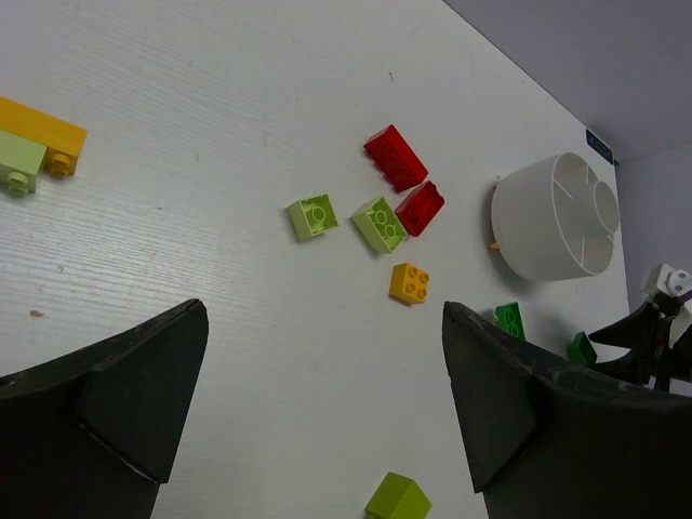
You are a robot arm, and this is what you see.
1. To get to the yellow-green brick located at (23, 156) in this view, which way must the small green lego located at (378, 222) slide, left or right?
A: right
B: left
B
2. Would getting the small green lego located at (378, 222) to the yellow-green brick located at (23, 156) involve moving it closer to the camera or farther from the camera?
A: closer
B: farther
A
